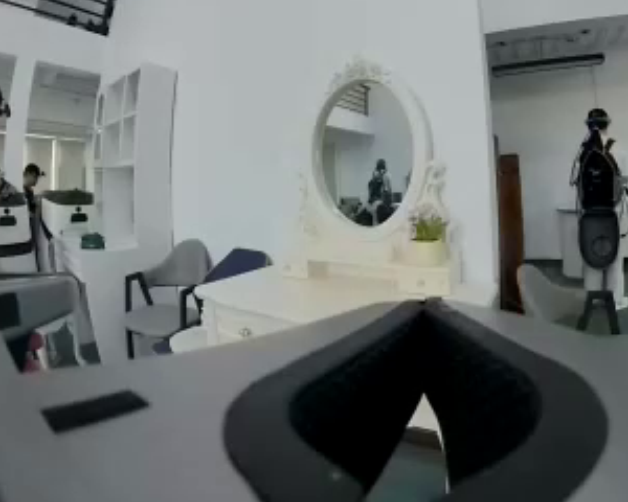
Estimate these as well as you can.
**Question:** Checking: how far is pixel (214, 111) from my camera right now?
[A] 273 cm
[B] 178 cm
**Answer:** B

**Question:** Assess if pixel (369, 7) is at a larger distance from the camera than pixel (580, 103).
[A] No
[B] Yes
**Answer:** A

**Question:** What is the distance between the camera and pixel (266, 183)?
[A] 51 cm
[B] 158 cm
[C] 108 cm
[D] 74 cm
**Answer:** B

